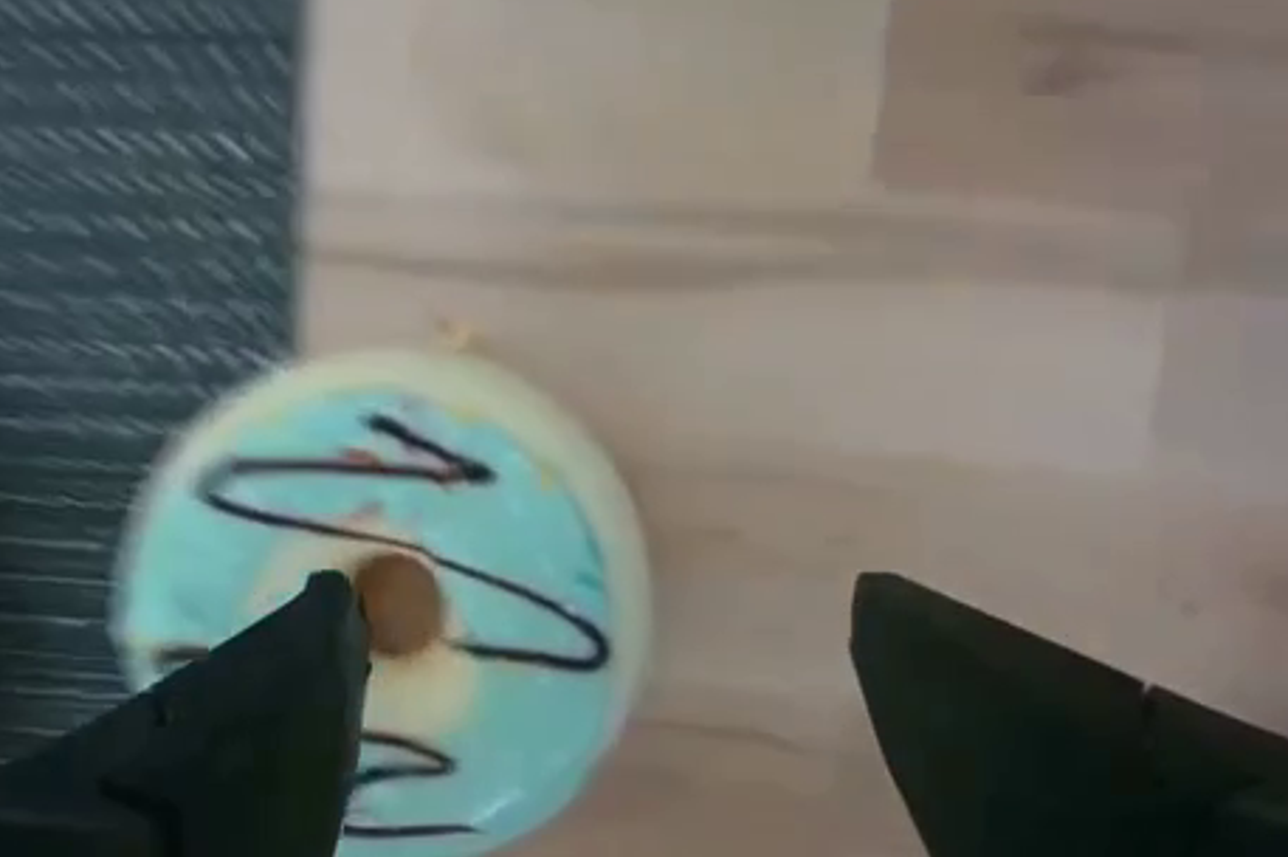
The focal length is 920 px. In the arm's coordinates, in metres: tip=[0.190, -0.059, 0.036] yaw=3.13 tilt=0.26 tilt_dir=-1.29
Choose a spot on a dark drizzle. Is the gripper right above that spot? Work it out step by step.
Dark drizzle: pixel (452, 469)
Spot straight below the gripper: (613, 567)
Offset right in the image ≈ -0.024 m
Offset up in the image ≈ 0.015 m
Image right, in the arm's axes = (cos(yaw), sin(yaw)) = (cos(3.13), sin(3.13)) = (-1.000, 0.012)
Image up, in the arm's axes = (-sin(yaw), cos(yaw)) = (-0.012, -1.000)
Move = offset right * image right + offset up * image up = -0.024 * (-1.000, 0.012) + 0.015 * (-0.012, -1.000) = (0.024, -0.015) m
Goal = tip + move = (0.190, -0.059) + (0.024, -0.015) = (0.214, -0.074) m
Distance to move = sqrt(0.024^2 + (-0.015)^2) = 0.028 m
Lined up (within 0.02 m)? 0.028 >= 0.02, so no
